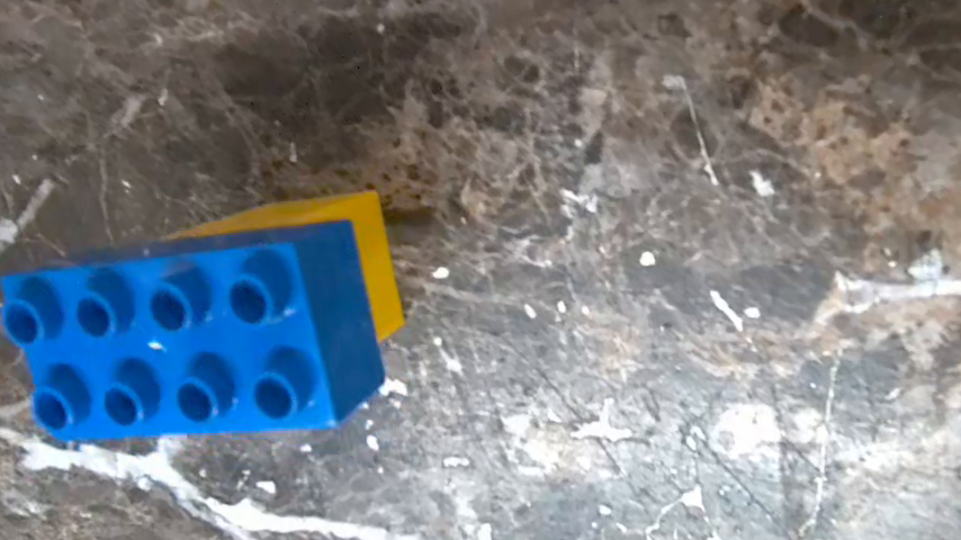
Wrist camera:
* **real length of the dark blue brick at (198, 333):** 6.5 centimetres
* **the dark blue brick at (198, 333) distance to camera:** 13.3 centimetres
